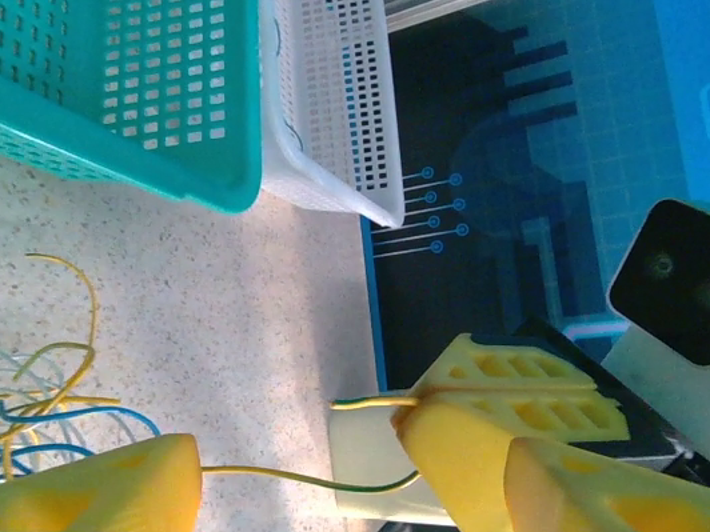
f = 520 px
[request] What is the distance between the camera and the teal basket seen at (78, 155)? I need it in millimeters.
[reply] Around 177 mm.
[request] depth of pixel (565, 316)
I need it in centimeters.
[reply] Around 67.8 cm.
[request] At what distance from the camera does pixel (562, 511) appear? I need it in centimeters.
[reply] Around 7.1 cm.
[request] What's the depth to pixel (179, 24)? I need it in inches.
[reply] Around 12.1 in.
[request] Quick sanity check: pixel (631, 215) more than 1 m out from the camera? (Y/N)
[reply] N.
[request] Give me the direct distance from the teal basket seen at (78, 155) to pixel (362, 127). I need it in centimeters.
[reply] Around 41.8 cm.
